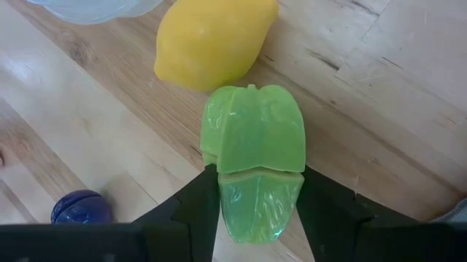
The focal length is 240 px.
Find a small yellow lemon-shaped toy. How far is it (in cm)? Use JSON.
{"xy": [213, 30], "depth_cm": 9.5}
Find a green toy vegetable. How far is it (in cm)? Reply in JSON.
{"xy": [252, 129], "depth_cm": 8.8}
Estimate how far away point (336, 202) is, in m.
0.068
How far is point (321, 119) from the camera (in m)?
0.118
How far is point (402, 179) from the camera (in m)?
0.107
